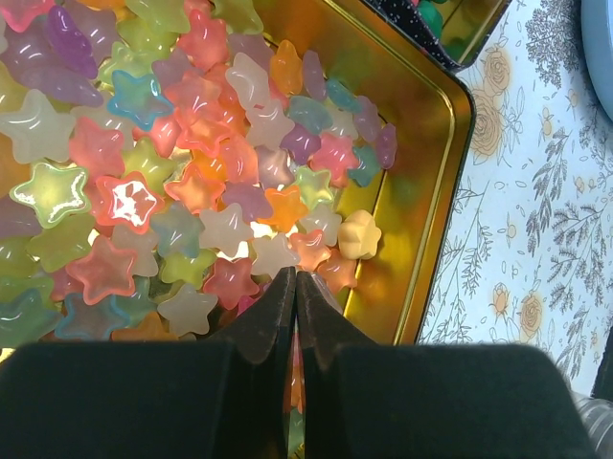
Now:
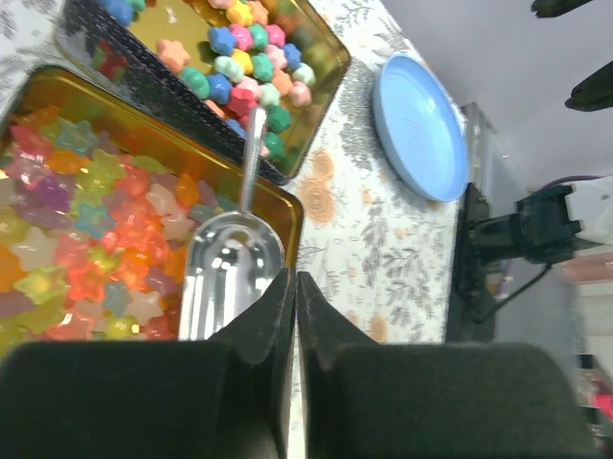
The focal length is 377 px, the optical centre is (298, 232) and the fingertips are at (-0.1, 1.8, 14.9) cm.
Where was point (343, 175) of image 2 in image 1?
[521, 90]
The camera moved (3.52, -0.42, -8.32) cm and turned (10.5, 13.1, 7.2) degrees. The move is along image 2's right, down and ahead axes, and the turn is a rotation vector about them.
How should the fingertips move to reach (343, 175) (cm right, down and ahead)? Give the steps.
Same point in image 1: (521, 90)
Lens distortion: small
With the camera's turn undone = (521, 90) rotated by (-10.5, -13.1, -7.2) degrees = (397, 156)
Parallax in x = 397 - 343 = 54 px
Pixels from centre = 397 - 298 = 99 px
Depth = (focal length * move right - pixels from centre * move ahead) / parallax = (377 * 3.52 - 99 * (-8.32)) / 54 = (1327.04 - (-823.68)) / 54 = 2150.72 / 54 = 39.8 cm
Right of the camera = (x - centre x) * depth / focal length = (343 - 298) * 39.8 / 377 = 4.8 cm
Down from the camera = (y - centre y) * depth / focal length = (175 - 232) * 39.8 / 377 = -6.0 cm
From the fingertips = (right, down, depth) - fingertips = (4.8, -6.0, 39.8) - (-0.1, 1.8, 14.9) = (4.9, -7.8, 24.9) cm
Is that point where the fingertips would close? no
